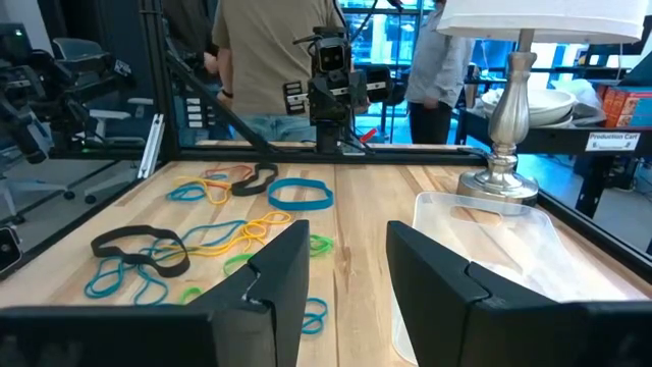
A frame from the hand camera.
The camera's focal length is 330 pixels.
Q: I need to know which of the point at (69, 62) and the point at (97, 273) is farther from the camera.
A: point at (69, 62)
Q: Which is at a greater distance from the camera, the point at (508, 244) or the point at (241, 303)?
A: point at (508, 244)
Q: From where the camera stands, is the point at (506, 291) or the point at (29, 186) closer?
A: point at (506, 291)
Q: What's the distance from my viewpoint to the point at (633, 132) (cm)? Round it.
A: 123
